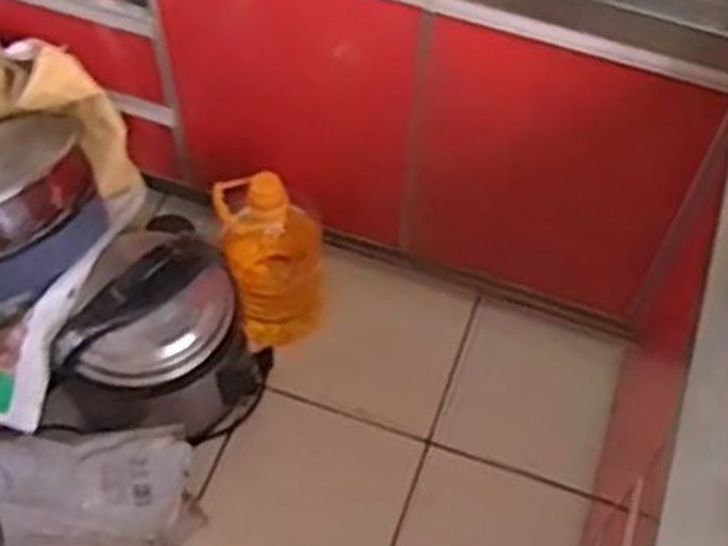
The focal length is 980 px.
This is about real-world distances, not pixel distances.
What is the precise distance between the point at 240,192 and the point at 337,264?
25.8 centimetres

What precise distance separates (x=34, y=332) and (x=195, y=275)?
0.220 m

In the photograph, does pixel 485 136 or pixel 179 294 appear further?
pixel 485 136

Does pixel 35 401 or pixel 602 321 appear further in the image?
pixel 602 321

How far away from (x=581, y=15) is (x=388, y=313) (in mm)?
585

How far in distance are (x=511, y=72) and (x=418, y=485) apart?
0.626m

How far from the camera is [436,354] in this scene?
1.548 m

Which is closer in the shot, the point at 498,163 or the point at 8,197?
the point at 8,197

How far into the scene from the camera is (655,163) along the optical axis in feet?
4.872

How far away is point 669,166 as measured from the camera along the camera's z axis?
58.36 inches

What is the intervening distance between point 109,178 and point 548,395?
0.751 meters

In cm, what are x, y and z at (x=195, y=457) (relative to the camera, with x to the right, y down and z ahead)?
(-24.8, 27.4, 147.2)

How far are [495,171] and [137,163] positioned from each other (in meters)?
0.558

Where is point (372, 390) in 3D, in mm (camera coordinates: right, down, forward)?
(13, 183, 1532)

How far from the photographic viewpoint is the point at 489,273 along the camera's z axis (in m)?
1.620

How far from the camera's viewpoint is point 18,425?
1308 millimetres

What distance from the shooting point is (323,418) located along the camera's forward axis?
4.960 ft

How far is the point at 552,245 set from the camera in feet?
5.209

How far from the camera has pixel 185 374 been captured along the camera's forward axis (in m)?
1.333

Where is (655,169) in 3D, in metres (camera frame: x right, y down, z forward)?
(0.450, -0.159, 1.492)

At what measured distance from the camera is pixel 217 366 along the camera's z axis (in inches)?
53.38
